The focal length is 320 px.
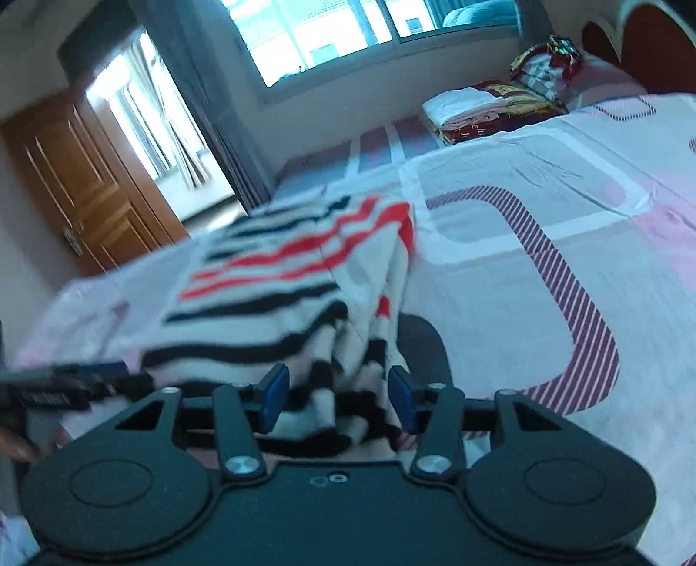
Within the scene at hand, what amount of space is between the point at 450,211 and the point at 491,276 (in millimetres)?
113

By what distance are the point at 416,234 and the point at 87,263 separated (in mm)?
2056

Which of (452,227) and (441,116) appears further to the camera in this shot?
(441,116)

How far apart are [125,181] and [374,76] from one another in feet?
5.992

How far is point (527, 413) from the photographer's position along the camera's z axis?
0.246 ft

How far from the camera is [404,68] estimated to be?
4.867 feet

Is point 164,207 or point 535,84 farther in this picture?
point 164,207

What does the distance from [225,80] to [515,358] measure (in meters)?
2.007

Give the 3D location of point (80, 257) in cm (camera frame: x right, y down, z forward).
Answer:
(-162.3, -25.1, 147.2)

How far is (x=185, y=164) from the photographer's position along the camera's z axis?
121.36 inches

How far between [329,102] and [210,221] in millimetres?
1940

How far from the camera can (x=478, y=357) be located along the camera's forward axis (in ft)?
0.668

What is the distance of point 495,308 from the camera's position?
223 millimetres

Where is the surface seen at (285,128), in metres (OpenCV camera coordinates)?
(-0.365, -1.008, 1.712)

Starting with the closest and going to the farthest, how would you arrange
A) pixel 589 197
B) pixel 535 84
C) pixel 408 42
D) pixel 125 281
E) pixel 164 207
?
pixel 589 197
pixel 125 281
pixel 535 84
pixel 408 42
pixel 164 207

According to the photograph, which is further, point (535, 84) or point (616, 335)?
point (535, 84)

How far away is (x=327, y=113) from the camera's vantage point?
5.480 ft

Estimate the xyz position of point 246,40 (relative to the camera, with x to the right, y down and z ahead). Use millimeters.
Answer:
(-588, -1509, 1387)

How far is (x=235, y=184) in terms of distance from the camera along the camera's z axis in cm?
179.7

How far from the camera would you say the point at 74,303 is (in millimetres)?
669

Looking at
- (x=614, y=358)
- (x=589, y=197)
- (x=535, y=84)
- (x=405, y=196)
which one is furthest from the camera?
(x=535, y=84)

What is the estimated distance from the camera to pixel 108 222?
1.677 m

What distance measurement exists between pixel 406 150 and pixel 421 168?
992 millimetres
